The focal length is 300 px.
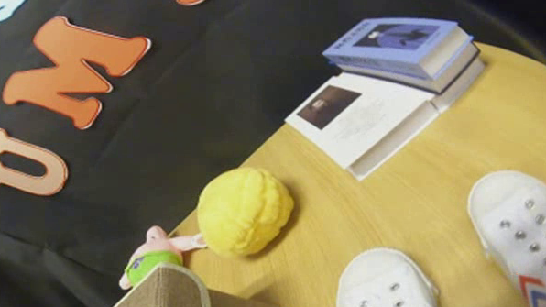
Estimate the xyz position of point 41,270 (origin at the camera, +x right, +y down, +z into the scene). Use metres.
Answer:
(-0.855, 0.462, 0.789)

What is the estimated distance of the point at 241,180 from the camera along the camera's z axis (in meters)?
0.42

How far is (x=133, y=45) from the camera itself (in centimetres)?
62.3

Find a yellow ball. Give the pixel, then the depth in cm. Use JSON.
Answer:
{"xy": [244, 210], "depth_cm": 38.6}

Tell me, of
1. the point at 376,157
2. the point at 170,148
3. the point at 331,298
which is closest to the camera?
the point at 331,298

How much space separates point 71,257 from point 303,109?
3.354 feet

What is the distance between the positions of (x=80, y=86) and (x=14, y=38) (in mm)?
262

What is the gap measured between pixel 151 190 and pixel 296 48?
613 mm

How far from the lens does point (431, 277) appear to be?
0.21m

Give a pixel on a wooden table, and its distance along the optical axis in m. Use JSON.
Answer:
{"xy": [415, 196], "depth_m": 0.292}

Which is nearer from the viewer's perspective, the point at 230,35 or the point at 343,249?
the point at 343,249

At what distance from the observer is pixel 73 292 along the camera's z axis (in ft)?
2.71

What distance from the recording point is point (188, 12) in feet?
2.07

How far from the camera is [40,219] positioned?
2.569 feet

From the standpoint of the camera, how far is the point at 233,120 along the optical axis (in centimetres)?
77.8

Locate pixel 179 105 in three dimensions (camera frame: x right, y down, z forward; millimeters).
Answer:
(-225, -145, 729)

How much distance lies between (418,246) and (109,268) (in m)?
1.13

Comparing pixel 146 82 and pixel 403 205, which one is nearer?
pixel 403 205

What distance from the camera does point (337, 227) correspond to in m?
0.35
